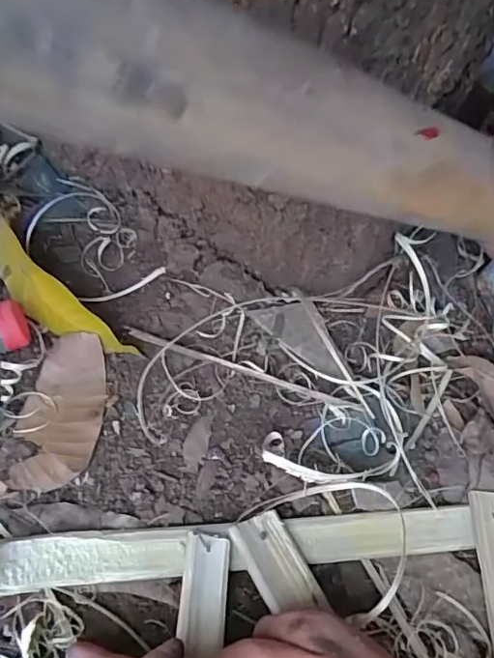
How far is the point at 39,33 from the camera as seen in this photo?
11.5cm

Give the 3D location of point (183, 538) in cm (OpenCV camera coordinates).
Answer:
(-3.7, 12.2, 31.4)

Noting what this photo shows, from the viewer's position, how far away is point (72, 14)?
11.7 centimetres

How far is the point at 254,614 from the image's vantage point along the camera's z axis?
30.3 cm

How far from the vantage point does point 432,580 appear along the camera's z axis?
32.6 centimetres

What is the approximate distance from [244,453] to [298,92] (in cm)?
24.8

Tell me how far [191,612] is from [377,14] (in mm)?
311

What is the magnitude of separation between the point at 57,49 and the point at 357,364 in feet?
1.040

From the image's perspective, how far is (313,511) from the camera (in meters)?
0.340

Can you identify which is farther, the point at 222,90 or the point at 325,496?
the point at 325,496

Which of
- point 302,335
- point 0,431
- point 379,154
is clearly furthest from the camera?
point 302,335

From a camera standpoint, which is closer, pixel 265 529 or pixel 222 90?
pixel 222 90

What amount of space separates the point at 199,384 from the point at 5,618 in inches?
6.80

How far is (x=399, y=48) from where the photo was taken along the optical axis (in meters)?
0.271

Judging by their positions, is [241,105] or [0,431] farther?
[0,431]

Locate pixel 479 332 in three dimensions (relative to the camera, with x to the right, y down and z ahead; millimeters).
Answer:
(184, 4, 434)

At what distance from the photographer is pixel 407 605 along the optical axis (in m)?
0.317

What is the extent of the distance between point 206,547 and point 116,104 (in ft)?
0.821

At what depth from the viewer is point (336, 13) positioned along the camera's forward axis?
262 mm

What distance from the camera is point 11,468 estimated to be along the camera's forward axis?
32.3 cm

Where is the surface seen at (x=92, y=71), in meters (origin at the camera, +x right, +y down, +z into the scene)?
(-0.033, -0.055, 0.123)

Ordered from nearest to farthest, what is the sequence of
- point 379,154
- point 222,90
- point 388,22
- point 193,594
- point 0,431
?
point 222,90 → point 379,154 → point 388,22 → point 193,594 → point 0,431

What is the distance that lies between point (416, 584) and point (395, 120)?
0.269 m
